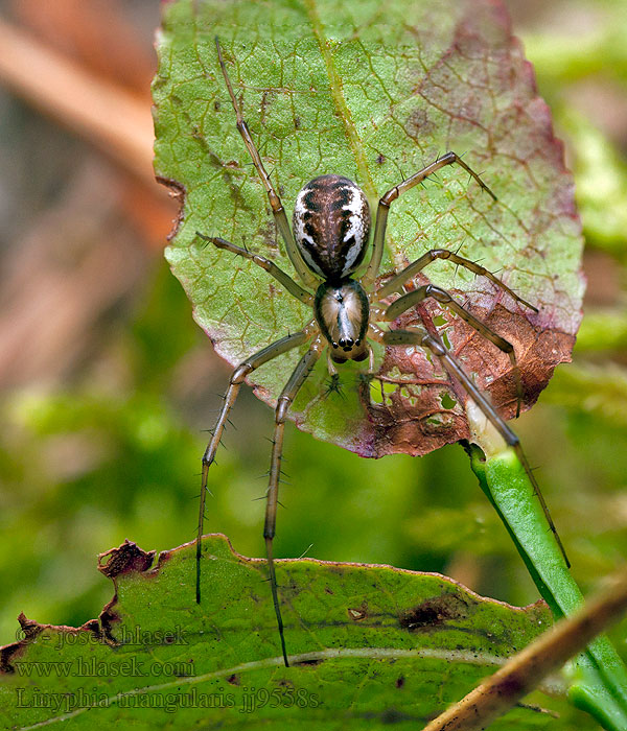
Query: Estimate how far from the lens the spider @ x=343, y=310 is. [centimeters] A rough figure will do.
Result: Approximately 4 cm
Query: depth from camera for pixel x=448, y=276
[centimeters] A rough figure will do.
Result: Approximately 3 cm
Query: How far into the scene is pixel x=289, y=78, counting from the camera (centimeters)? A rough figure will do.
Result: Approximately 3 cm
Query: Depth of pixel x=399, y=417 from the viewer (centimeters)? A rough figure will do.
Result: Approximately 3 cm
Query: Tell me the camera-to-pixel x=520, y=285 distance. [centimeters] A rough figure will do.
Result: Approximately 3 cm
